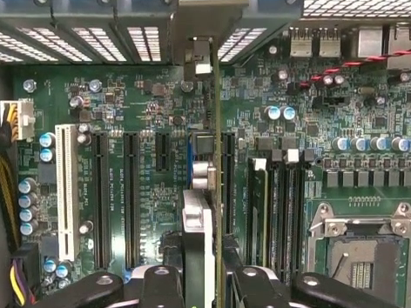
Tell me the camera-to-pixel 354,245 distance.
Roughly 24.3 cm.

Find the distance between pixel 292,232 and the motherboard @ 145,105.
Around 13.0 cm.

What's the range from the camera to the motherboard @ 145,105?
That's 21.9 cm.

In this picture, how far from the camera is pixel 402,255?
Maybe 25.1 cm.

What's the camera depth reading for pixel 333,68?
Close to 22.7 cm.

